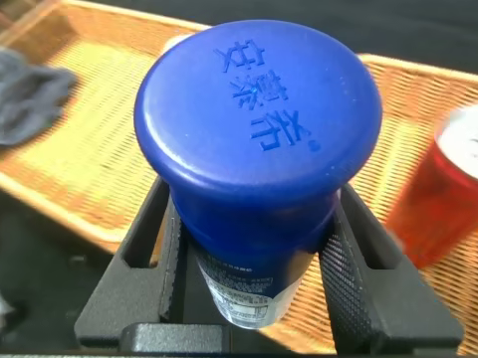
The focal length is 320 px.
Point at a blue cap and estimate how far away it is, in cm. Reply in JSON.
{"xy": [259, 108], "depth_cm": 6.6}
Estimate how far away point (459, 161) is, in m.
0.176
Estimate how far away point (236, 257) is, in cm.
8.6
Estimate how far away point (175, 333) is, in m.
0.063
